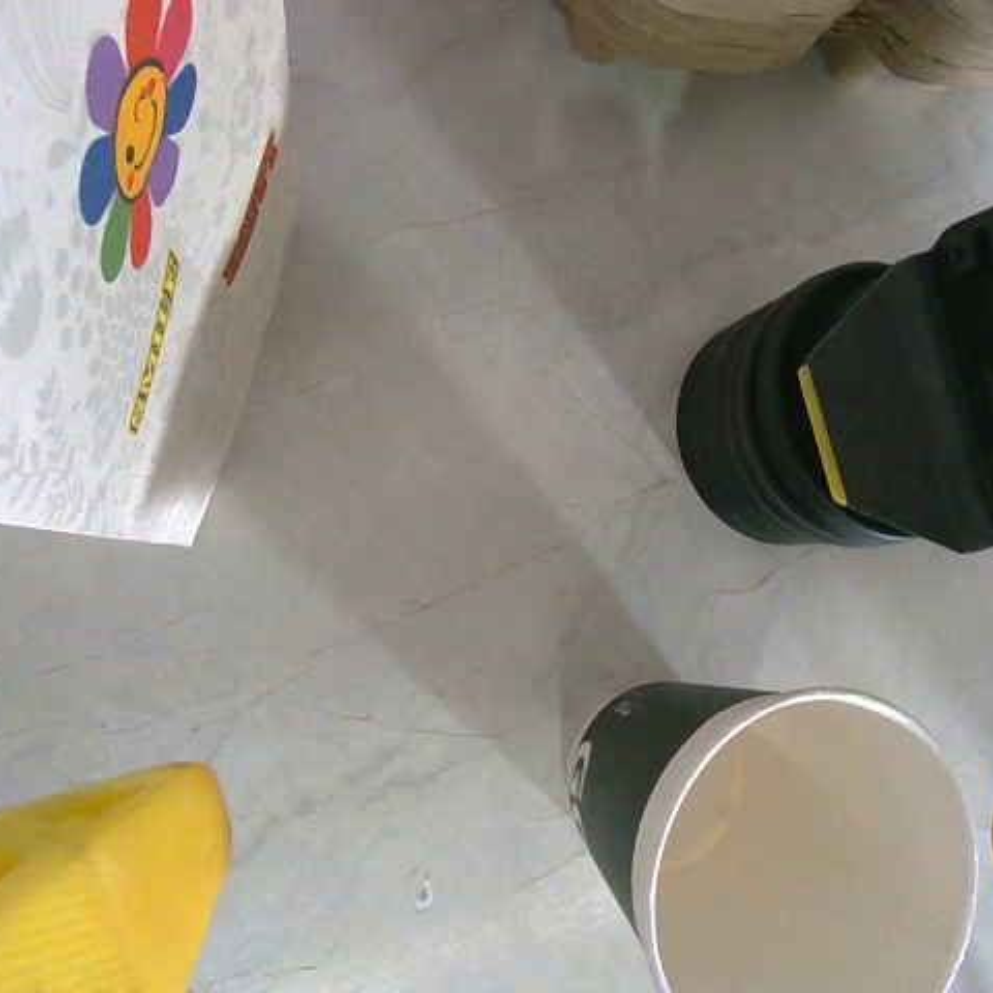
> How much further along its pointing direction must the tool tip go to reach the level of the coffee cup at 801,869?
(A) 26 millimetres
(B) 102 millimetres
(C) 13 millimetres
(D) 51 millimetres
(B)
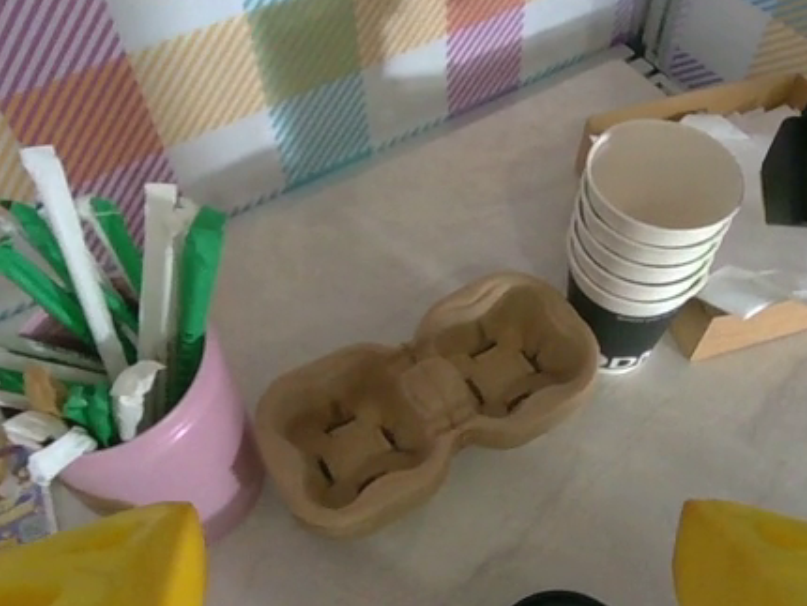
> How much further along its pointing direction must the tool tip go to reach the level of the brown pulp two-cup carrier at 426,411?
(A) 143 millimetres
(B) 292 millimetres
(B)
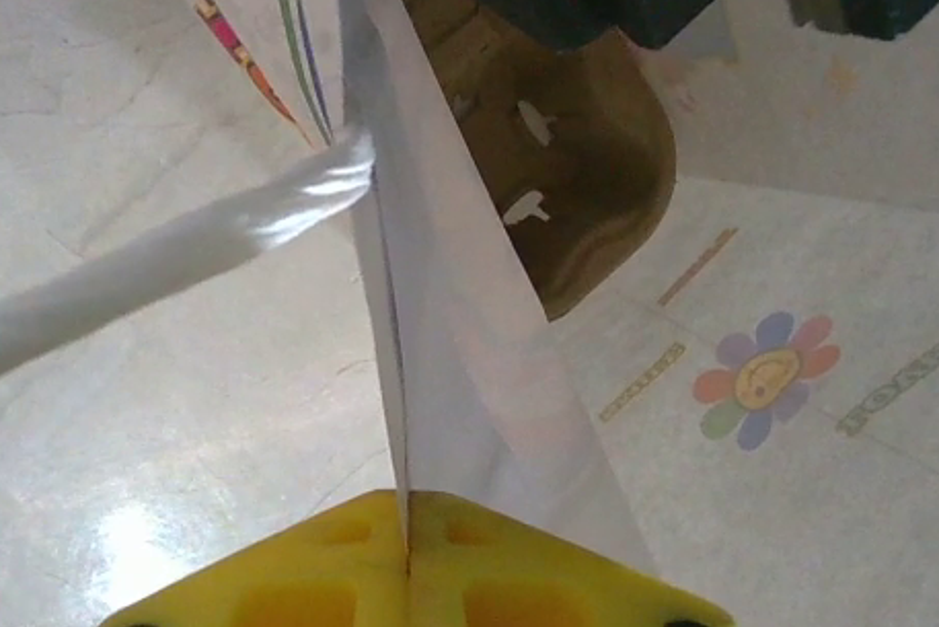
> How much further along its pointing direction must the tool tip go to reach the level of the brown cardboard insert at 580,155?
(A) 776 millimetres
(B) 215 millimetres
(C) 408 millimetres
(B)
